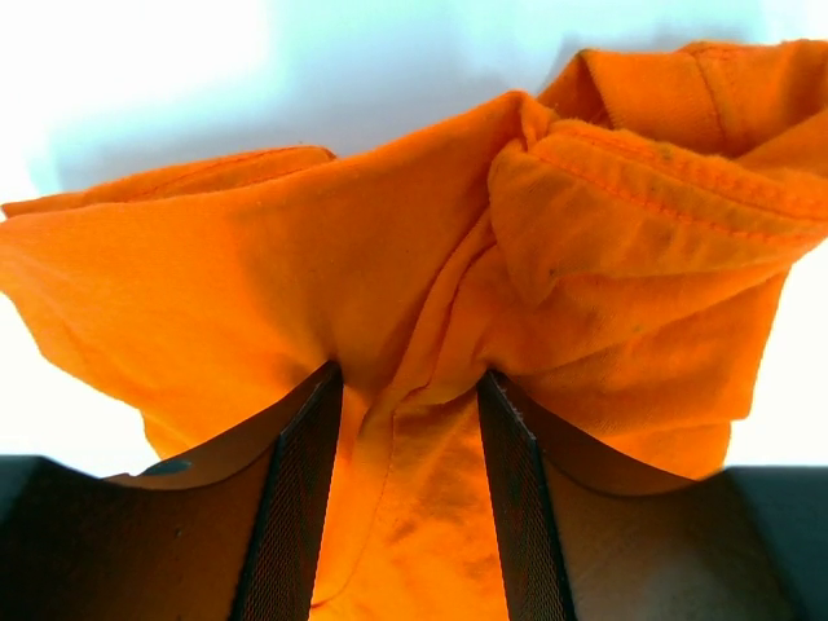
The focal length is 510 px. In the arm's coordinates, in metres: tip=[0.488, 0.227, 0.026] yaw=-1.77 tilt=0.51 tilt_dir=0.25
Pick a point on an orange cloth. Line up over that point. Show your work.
Orange cloth: at (390, 259)
Spot straight below the gripper: (406, 371)
Offset right in the image ≈ -0.002 m
Offset up in the image ≈ 0.037 m
Image right, in the arm's axes = (cos(yaw), sin(yaw)) = (cos(-1.77), sin(-1.77)) = (-0.198, -0.980)
Image up, in the arm's axes = (-sin(yaw), cos(yaw)) = (0.980, -0.198)
Move = offset right × image right + offset up × image up = -0.002 × (-0.198, -0.980) + 0.037 × (0.980, -0.198) = (0.037, -0.005) m
Target = tip + move = (0.488, 0.227) + (0.037, -0.005) = (0.525, 0.222) m
Length of the move = √(0.037² + (-0.005)²) = 0.037 m
Lined up already (within 0.02 m)? 0.037 ≥ 0.02, so no
